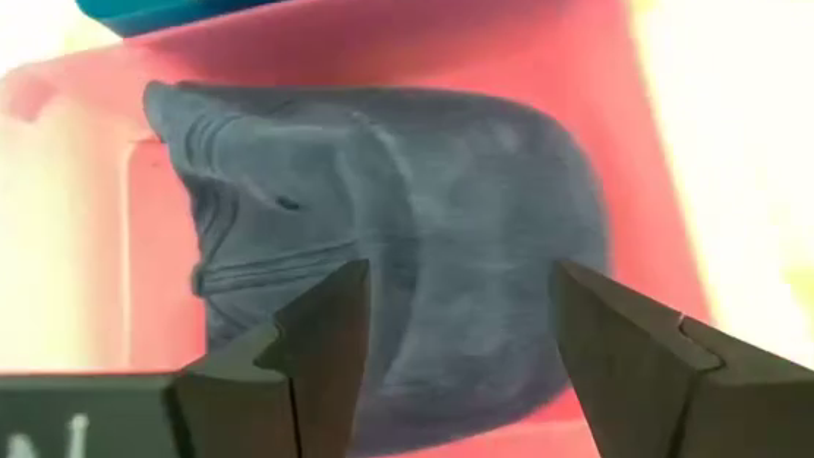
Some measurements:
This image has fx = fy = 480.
forward reach from the fingertips to the blue denim hat at <403, 255> = 0.058 m
the blue denim hat at <403, 255> L/R of the jaws = left
